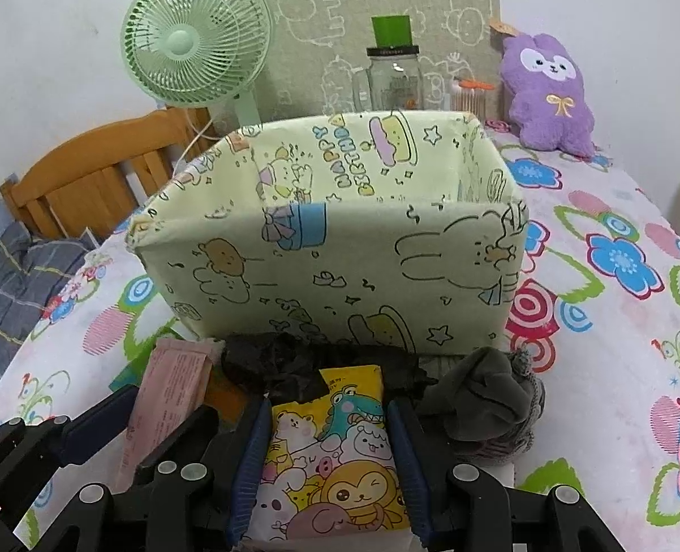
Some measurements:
Give me the depth of the surface at (205,292). A rough figure will do.
18 centimeters
What's the depth of the yellow cartoon-animal packet at (331,474) in this frame? A rough figure will do.
9 centimeters
what is distance between the yellow cartoon-animal packet at (331,474) and the green fan at (196,50)
A rough figure will do.
47 centimeters
Which is closer to where the photo was taken from, the open pale-green cloth box at (331,270) or the purple plush toy at (549,95)?
the open pale-green cloth box
Check if the crumpled black cloth at (286,361) is closer to camera than the green fan at (196,50). Reply YES or NO.
YES
The grey sock at (484,400): more than 6 centimeters from the lens or not? Reply YES or NO.
YES
